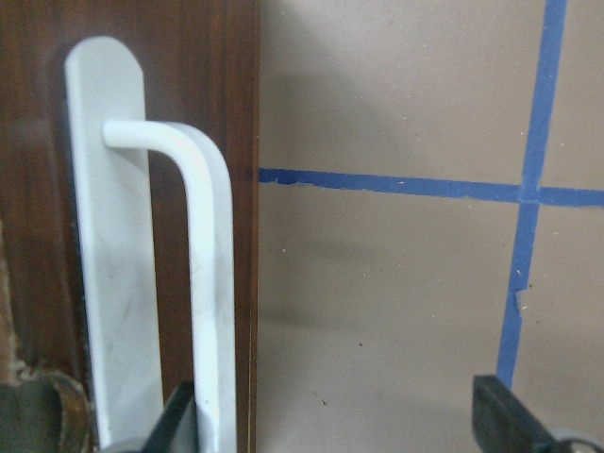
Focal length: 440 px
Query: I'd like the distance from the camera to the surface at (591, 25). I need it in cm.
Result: Around 21.5 cm.
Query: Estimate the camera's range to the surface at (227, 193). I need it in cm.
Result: Around 12.1 cm.
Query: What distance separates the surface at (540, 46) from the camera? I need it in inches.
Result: Around 8.8 in.
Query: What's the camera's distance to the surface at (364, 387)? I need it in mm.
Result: Around 286 mm.
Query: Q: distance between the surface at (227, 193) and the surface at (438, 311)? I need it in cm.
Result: Around 18.5 cm.
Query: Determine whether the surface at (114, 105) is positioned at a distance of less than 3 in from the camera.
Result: No.
